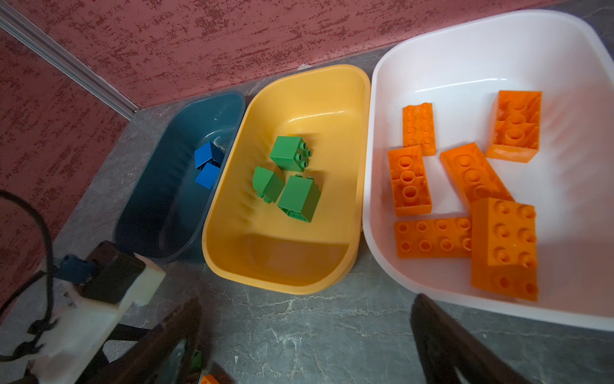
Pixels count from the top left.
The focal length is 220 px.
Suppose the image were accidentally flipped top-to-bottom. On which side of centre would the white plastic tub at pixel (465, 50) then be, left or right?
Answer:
Right.
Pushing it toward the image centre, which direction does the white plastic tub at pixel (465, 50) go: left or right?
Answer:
Left.
